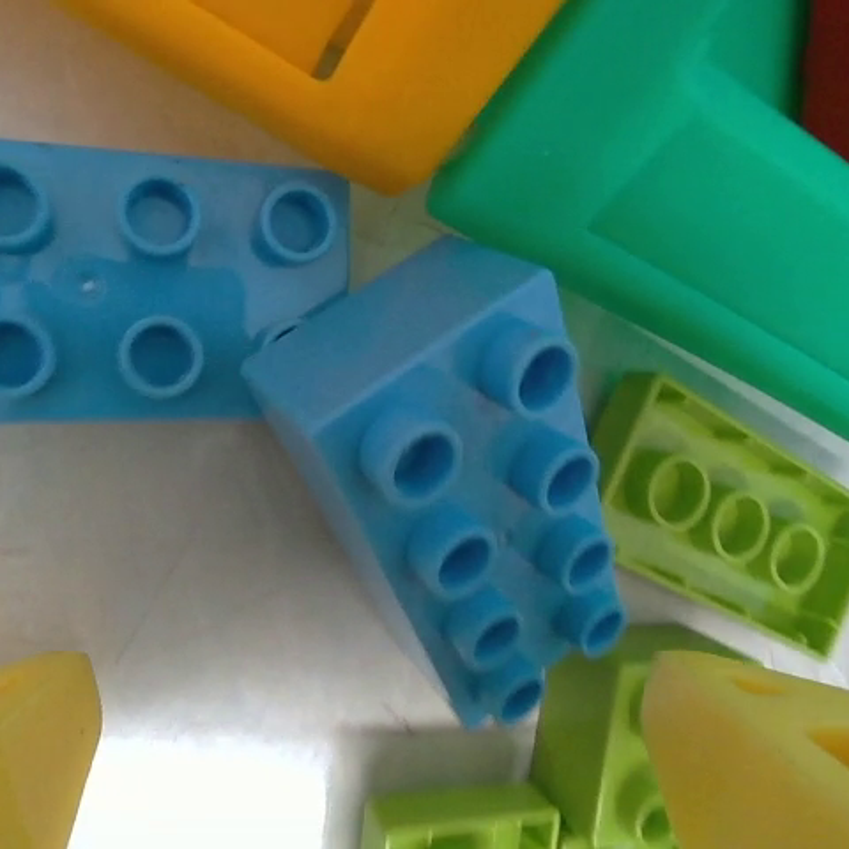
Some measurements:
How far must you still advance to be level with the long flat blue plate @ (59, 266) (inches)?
0.4 in
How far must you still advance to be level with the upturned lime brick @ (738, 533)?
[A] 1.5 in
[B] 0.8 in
A
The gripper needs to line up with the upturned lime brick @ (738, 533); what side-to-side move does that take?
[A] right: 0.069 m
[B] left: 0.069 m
A
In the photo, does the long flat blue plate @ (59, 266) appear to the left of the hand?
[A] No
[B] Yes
B
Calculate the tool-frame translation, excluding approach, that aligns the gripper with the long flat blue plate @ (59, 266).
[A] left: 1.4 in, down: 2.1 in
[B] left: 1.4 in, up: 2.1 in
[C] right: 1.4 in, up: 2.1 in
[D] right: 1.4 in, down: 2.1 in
B
